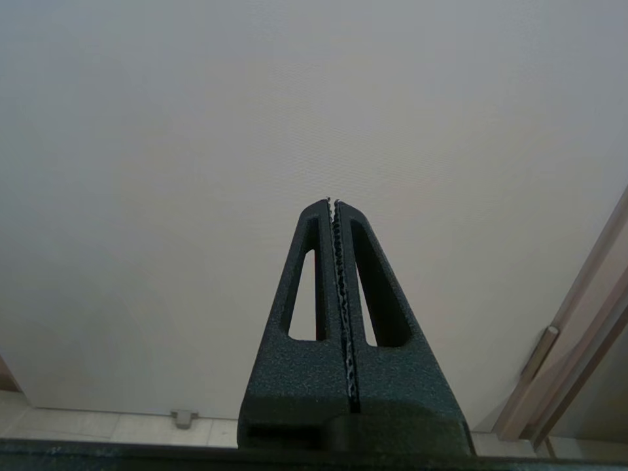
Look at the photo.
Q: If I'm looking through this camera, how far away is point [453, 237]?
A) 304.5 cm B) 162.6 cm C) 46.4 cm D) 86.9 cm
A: C)
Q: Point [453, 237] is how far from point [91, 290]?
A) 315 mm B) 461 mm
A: B)
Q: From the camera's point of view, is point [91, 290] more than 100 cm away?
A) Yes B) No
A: B)
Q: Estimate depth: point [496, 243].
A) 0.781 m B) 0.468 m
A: B)
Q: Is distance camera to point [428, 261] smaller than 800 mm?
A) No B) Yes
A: B)
